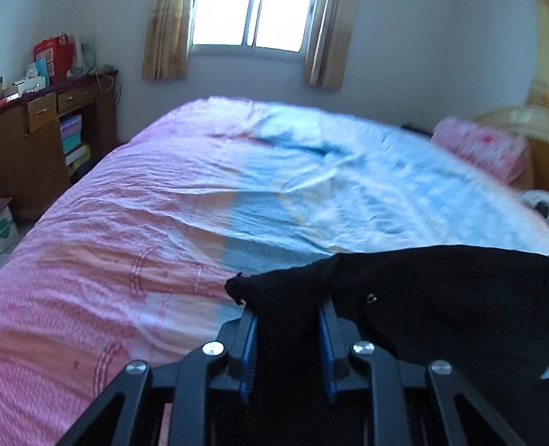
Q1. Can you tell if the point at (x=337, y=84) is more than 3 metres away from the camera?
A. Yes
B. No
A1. B

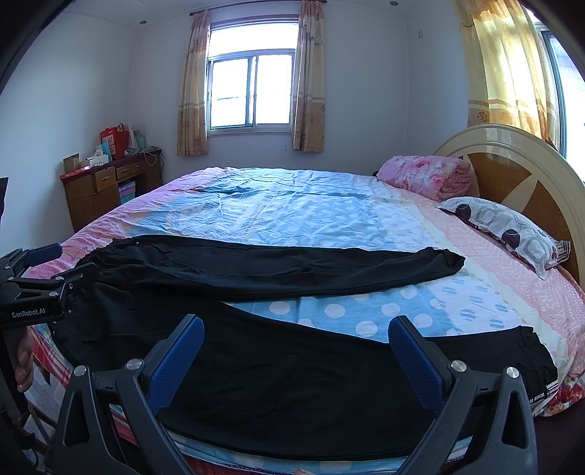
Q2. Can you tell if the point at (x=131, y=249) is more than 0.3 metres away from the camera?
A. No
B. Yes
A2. B

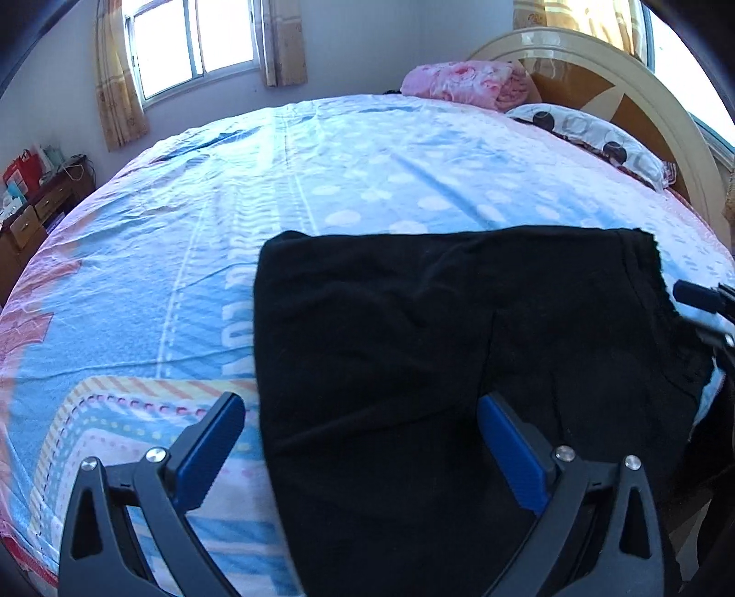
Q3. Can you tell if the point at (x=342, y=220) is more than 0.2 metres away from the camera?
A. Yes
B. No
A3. A

